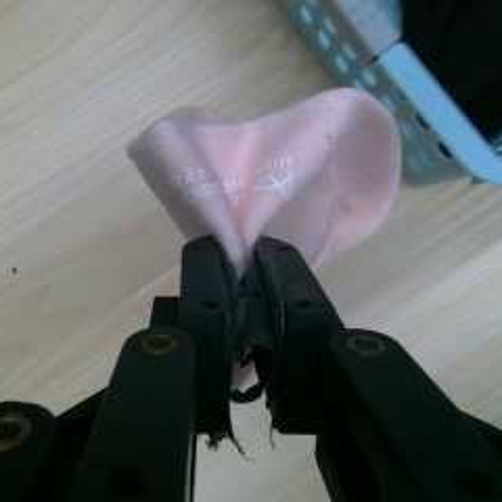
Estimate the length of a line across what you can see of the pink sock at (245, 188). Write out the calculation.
Actual size ~ 7.2 cm
Endpoints: (159, 199), (400, 169)
Size in pixels = sqrt((400 - 159)**2 + (199 - 169)**2) = 243 px
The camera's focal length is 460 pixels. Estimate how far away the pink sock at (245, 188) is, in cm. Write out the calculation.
Depth = focal length * actual size / size in pixels = 460 * 7.2 / 243 = 13.6 cm
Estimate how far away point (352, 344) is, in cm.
7.4
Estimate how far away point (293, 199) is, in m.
0.129
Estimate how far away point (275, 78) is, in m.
0.246
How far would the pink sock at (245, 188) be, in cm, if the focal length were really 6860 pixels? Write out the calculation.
Depth = focal length * actual size / size in pixels = 6860 * 7.2 / 243 = 203.3 cm
